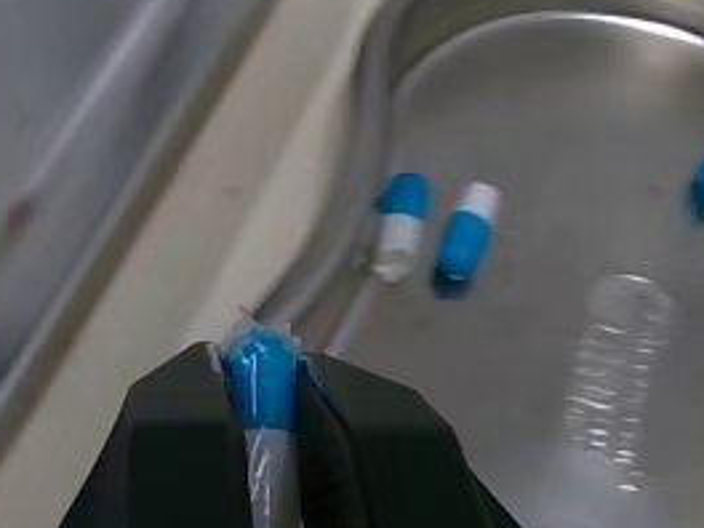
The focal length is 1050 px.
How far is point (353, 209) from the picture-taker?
167 mm

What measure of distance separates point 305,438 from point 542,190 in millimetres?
116

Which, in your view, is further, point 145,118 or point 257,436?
point 145,118

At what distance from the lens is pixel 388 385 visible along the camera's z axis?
9.3 cm

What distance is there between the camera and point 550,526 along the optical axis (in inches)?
6.48

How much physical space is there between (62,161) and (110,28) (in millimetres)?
36

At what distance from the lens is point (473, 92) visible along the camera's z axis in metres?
0.207

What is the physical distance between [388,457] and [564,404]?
10.5cm

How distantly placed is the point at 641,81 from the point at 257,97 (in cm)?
7.4

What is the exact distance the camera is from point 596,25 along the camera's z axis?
218 mm

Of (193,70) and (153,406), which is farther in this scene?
(193,70)

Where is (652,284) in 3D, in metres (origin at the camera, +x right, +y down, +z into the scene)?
(0.051, 0.004, 0.191)

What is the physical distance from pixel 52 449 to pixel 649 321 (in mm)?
103

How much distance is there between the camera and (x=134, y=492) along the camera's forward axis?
7.0 centimetres

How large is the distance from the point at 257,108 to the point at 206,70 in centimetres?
2.8

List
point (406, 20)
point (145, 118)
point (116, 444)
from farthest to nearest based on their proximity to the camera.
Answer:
point (406, 20) → point (145, 118) → point (116, 444)

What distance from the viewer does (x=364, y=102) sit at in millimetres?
180

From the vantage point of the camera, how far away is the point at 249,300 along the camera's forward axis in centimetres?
18.1

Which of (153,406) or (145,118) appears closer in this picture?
(153,406)

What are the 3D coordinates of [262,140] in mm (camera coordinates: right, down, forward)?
(-18, -24, 200)

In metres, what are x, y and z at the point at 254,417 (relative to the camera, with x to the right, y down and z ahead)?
(-0.009, 0.015, 0.098)

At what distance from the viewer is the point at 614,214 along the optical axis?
198 millimetres

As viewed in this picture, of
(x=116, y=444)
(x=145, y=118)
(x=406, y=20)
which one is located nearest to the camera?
(x=116, y=444)
